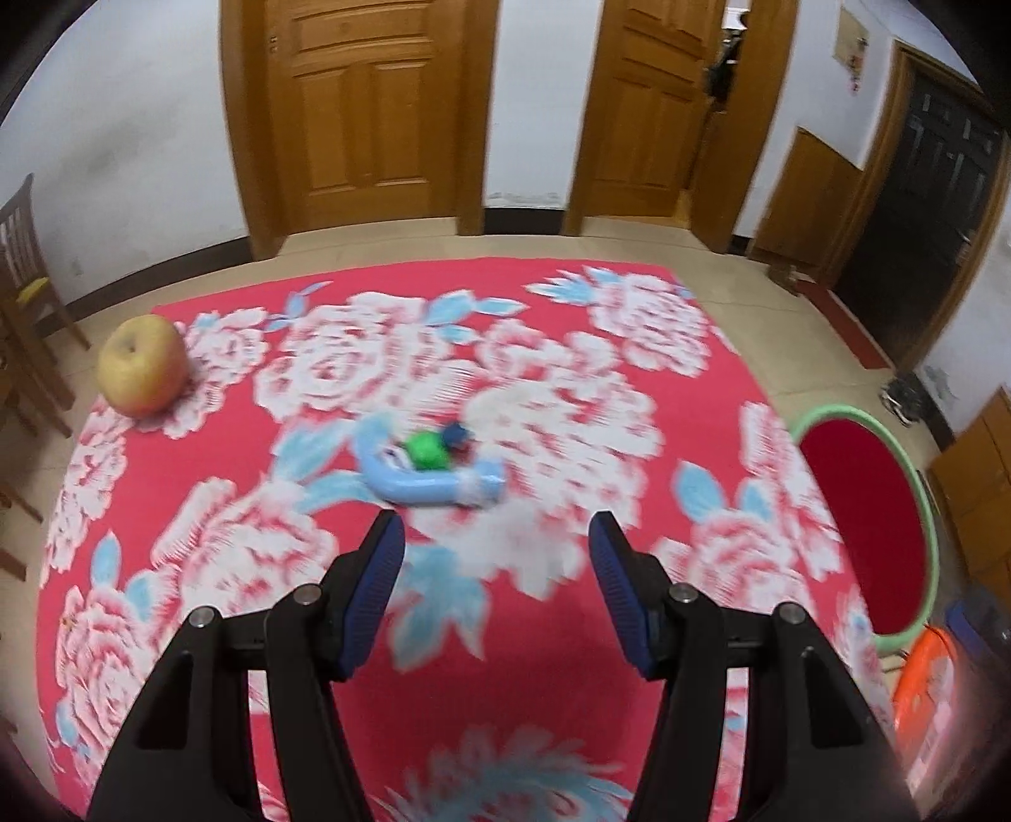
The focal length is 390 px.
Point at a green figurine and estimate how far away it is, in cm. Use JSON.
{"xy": [426, 449], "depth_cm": 17.6}
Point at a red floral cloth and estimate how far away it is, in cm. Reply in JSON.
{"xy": [496, 697], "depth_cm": 12.7}
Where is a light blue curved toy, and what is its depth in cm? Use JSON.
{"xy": [391, 478], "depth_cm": 16.9}
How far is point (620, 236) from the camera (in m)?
1.642
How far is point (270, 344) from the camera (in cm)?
24.1
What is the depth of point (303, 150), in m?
1.169
